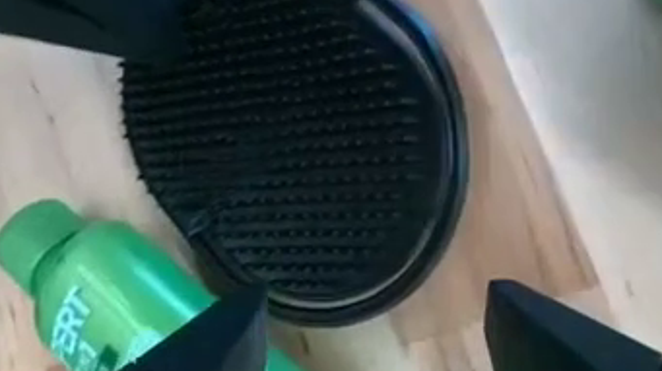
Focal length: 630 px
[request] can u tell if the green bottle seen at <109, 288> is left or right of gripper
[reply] left
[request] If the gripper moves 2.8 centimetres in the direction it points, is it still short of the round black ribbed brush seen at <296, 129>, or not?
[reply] yes
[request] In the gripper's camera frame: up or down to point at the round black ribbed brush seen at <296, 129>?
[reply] up
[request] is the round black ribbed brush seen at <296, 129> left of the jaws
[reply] yes
